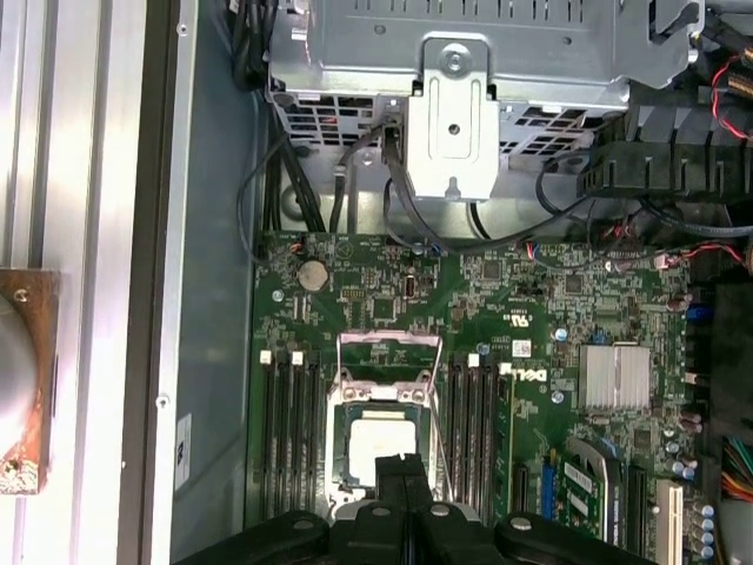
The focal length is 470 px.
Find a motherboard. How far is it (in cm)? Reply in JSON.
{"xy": [532, 377], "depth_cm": 32.1}
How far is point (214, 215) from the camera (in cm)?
23.8
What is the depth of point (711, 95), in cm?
23.9
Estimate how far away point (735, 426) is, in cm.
27.9
